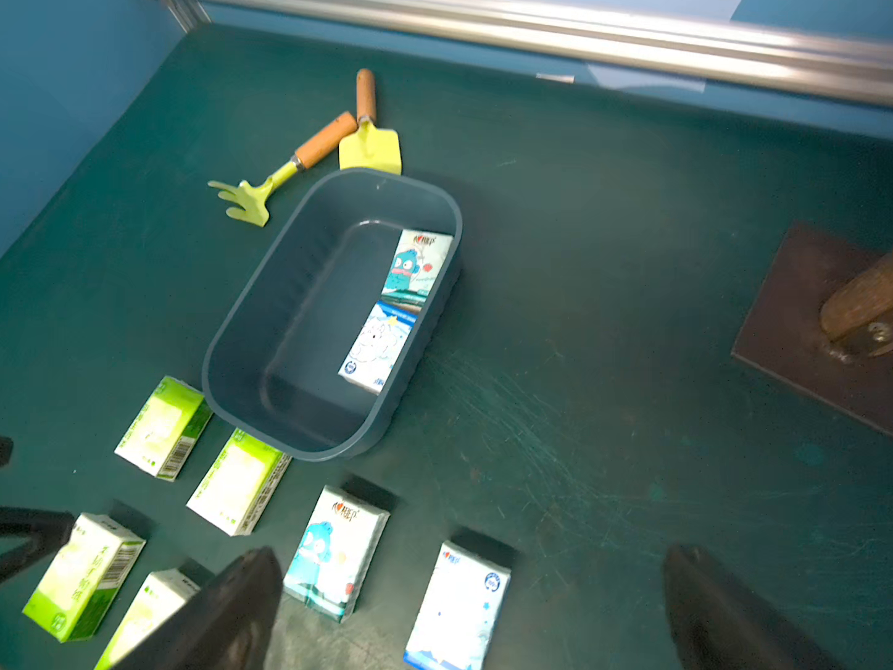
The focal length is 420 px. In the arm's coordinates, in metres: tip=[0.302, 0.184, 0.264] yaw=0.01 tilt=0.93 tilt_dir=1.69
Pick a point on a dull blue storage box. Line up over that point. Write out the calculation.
Dull blue storage box: pixel (274, 388)
Spot straight below the gripper: (510, 568)
Offset right in the picture ≈ -0.221 m
Offset up in the picture ≈ 0.141 m
Picture right, in the arm's axes = (cos(yaw), sin(yaw)) = (cos(0.01), sin(0.01)) = (1.000, 0.010)
Picture up, in the arm's axes = (-sin(yaw), cos(yaw)) = (-0.010, 1.000)
Move = offset right * picture right + offset up * picture up = -0.221 * (1.000, 0.010) + 0.141 * (-0.010, 1.000) = (-0.222, 0.139) m
Target = tip + move = (0.302, 0.184) + (-0.222, 0.139) = (0.080, 0.323) m
Length of the move = sqrt((-0.222)^2 + 0.139^2) = 0.262 m
Already lined up (within 0.02 m)? 0.262 >= 0.02, so no
